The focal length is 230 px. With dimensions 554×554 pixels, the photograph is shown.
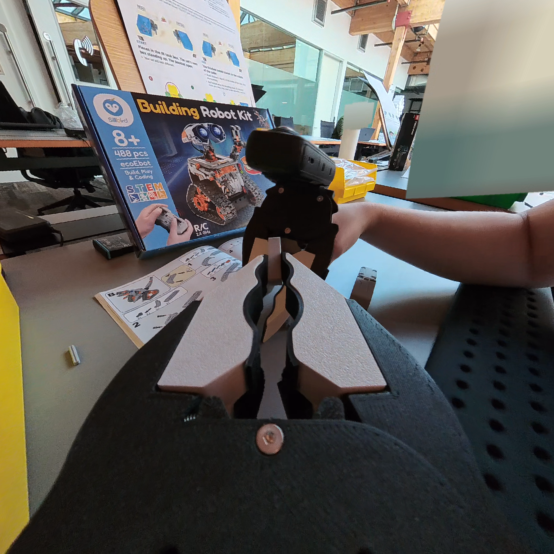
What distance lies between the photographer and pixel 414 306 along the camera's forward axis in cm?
30.9

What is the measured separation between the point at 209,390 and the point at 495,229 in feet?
1.215

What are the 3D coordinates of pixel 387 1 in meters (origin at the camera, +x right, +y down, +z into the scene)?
(2.143, -5.347, 4.512)

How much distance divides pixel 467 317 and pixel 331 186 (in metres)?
0.507

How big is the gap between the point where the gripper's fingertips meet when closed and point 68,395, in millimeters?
197

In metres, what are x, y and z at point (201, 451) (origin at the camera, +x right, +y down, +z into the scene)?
(-0.016, 0.036, 0.048)

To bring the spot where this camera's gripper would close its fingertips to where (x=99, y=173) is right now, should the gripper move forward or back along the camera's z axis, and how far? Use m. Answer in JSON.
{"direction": "forward", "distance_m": 1.900}

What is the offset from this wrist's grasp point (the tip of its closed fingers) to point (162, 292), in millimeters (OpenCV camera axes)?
(-142, 34, 138)

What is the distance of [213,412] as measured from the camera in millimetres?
58

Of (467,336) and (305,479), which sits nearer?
(305,479)

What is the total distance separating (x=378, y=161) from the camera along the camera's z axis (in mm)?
1561

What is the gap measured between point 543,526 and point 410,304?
21.5 centimetres

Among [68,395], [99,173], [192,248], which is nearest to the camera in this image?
[68,395]

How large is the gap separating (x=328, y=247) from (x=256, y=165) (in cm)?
9.9

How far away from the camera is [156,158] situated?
336 millimetres

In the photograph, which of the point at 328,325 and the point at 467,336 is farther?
the point at 467,336

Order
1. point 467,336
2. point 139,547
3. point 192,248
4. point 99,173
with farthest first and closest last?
1. point 99,173
2. point 192,248
3. point 467,336
4. point 139,547

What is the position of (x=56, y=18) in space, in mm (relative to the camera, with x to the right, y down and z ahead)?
(-2633, -3088, 2778)

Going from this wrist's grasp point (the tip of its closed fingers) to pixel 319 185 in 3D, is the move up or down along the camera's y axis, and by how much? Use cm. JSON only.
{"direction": "up", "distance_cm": 7.2}

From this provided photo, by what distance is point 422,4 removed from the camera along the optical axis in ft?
15.172

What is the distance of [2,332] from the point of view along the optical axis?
0.179 meters

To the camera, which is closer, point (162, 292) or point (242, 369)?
point (242, 369)

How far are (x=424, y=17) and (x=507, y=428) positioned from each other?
752.6 cm

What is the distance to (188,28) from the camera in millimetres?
443

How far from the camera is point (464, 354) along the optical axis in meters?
0.224

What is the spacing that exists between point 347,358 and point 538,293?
0.417 m

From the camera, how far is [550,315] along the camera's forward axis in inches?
10.96
